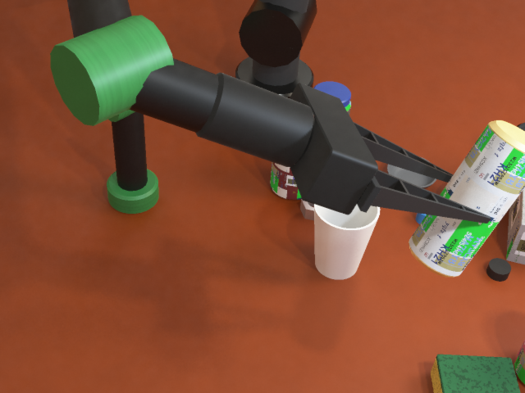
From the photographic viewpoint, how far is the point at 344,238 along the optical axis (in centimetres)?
97.7

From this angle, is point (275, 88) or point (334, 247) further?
point (275, 88)

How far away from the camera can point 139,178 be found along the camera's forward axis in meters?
1.09

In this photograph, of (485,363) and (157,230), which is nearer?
(485,363)

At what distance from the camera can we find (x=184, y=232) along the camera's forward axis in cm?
109.9

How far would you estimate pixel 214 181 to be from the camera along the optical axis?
118.3 centimetres

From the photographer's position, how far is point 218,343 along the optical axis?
3.145 feet

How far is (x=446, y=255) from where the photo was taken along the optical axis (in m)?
0.63

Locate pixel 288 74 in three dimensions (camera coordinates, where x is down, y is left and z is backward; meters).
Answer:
(-0.214, -0.045, -1.317)

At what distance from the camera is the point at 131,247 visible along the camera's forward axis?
107.0 cm

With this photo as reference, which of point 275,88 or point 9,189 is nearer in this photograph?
point 9,189

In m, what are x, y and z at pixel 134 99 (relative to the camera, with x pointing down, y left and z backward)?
(-0.066, 0.087, -0.510)

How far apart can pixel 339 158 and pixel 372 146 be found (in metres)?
0.11

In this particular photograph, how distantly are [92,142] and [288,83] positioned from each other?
14.07 inches

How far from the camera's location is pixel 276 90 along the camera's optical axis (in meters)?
1.31

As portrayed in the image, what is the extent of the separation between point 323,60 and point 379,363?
698 mm

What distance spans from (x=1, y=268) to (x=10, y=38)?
1.959 feet

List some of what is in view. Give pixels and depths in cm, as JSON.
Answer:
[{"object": "cup", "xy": [341, 242], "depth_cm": 98.4}]
